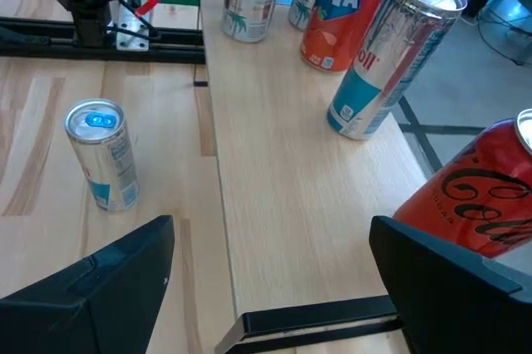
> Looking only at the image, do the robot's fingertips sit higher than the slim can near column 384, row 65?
No.
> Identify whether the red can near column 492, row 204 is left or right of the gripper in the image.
Right.
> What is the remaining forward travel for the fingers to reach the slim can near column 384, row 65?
172 mm.
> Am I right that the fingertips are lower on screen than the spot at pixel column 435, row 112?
Yes.
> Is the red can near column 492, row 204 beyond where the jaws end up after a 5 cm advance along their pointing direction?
yes
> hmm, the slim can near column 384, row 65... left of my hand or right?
Right!
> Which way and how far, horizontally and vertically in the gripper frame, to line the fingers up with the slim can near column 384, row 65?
Right: 93 mm; up: 48 mm.
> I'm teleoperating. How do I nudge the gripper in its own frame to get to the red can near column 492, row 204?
Right: 123 mm; down: 21 mm; forward: 67 mm.
